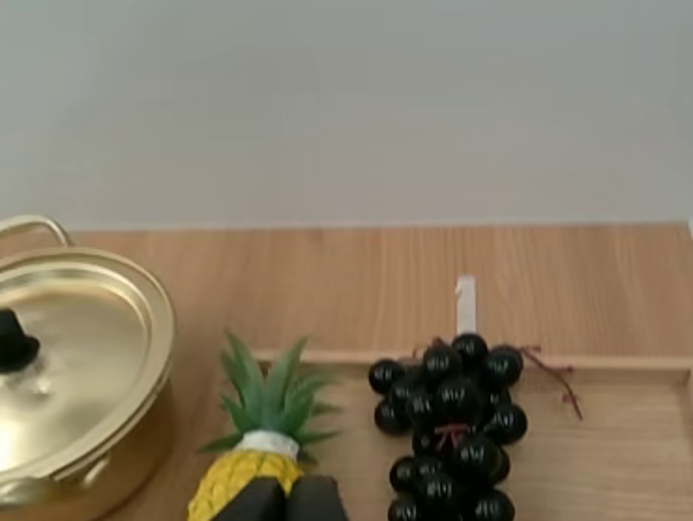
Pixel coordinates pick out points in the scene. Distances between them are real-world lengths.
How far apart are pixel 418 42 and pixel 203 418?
0.264m

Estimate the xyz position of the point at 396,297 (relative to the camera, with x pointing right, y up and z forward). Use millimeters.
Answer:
(34, -25, 492)

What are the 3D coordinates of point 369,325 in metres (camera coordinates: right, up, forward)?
(0.016, -0.043, 0.474)

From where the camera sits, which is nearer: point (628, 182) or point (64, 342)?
point (64, 342)

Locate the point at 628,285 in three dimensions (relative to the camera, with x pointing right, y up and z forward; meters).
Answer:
(0.186, -0.017, 0.472)

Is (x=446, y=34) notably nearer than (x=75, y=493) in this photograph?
No

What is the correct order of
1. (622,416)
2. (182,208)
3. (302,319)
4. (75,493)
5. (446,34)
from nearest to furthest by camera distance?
(75,493), (622,416), (446,34), (302,319), (182,208)

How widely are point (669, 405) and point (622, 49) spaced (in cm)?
21.4

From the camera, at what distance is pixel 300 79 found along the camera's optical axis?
480mm

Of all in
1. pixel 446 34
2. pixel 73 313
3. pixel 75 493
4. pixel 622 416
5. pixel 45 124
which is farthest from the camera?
pixel 45 124

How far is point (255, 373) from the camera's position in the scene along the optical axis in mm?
373

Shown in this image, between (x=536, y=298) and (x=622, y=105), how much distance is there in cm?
13.5

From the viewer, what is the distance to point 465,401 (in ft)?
1.099

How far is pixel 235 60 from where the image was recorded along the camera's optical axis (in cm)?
47.6

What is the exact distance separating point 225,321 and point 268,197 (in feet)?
0.347

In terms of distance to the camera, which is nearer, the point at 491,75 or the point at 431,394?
the point at 431,394

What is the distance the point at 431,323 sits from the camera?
0.469 metres

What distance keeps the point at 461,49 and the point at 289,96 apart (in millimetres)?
116

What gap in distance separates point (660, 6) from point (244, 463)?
0.343 metres

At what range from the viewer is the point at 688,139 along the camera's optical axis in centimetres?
47.4

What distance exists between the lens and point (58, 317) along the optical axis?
40.8cm

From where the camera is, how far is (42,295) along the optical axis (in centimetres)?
42.9

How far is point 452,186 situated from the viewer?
52.2 cm
